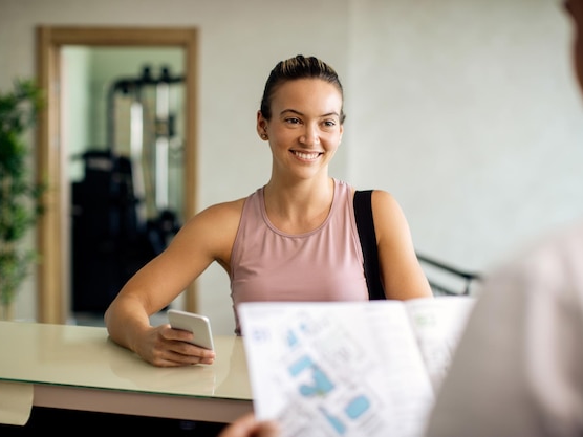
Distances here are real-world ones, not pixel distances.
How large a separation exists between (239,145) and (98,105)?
4.02 m

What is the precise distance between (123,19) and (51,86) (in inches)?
27.3

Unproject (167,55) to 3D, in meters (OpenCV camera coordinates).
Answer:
(-1.51, -1.99, 8.12)

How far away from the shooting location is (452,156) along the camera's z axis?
477 cm

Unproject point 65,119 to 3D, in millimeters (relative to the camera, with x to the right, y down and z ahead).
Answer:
(-1633, -712, 4808)

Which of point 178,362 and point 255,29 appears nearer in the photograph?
point 178,362

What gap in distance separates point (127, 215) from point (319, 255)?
13.6 ft

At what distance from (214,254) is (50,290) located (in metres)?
3.47

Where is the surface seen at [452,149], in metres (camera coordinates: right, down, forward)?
(1.14, -0.49, 4.77)

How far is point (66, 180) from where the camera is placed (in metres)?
4.88

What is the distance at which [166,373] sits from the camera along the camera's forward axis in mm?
1288

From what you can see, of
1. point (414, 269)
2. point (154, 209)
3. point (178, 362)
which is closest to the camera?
point (178, 362)

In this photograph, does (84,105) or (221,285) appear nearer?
(221,285)

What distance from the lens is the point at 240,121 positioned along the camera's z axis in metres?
4.62

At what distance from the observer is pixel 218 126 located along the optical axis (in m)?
4.62

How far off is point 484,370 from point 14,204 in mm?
4482

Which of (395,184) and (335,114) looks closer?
(335,114)

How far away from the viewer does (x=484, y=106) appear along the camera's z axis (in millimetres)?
4759

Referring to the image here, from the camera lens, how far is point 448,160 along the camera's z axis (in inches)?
188

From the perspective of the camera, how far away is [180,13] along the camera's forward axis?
460 centimetres

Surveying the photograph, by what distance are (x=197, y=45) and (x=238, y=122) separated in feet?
1.95

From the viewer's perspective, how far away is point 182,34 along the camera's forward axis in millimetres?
4593

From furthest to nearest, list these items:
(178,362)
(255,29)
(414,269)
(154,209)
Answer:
(154,209) → (255,29) → (414,269) → (178,362)
